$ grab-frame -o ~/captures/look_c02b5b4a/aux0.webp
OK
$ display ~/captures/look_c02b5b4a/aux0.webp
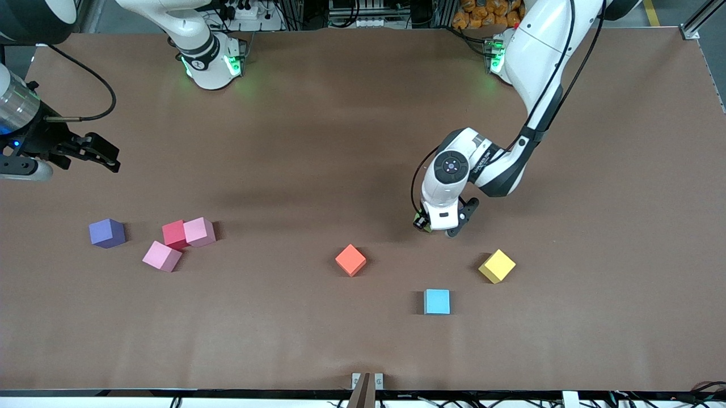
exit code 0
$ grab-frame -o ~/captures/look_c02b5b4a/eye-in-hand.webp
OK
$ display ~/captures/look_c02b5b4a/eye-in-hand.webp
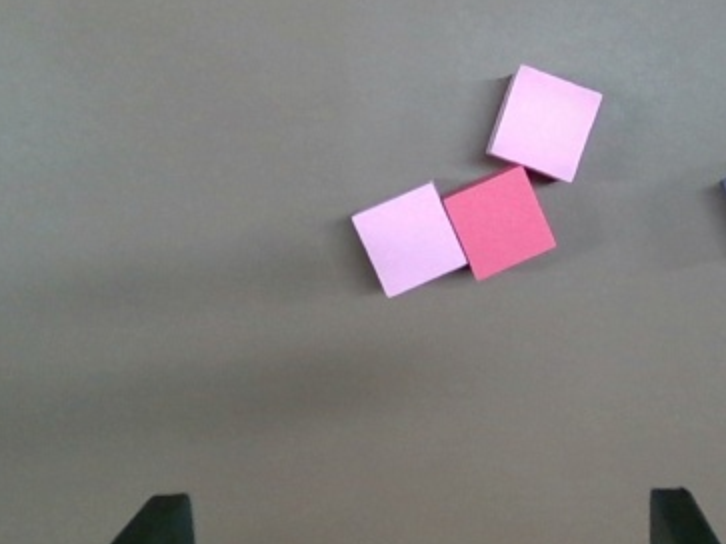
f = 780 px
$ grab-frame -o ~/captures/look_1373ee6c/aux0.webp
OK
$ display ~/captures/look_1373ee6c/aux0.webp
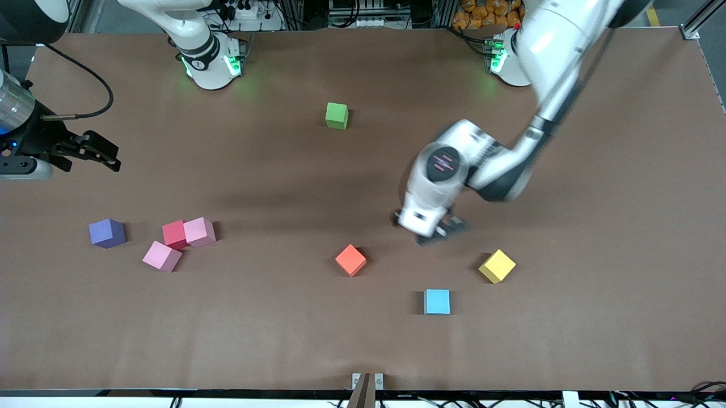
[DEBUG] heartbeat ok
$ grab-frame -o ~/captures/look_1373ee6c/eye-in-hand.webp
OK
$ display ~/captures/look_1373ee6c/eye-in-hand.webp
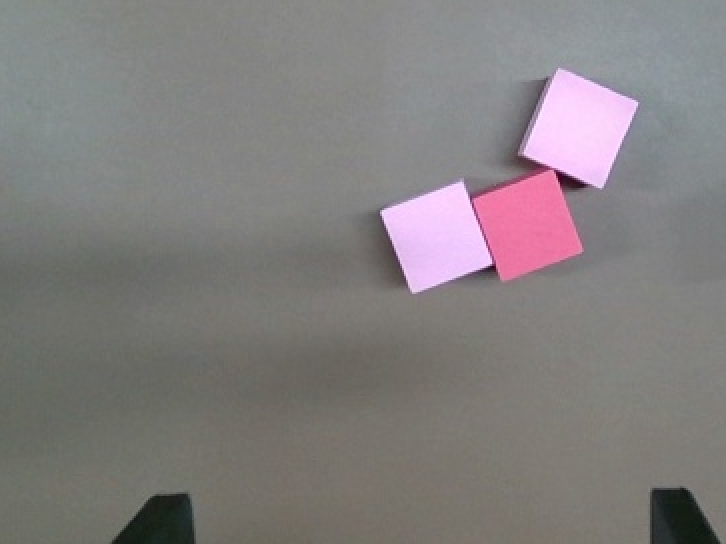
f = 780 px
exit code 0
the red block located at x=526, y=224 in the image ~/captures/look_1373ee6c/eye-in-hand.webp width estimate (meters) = 0.059
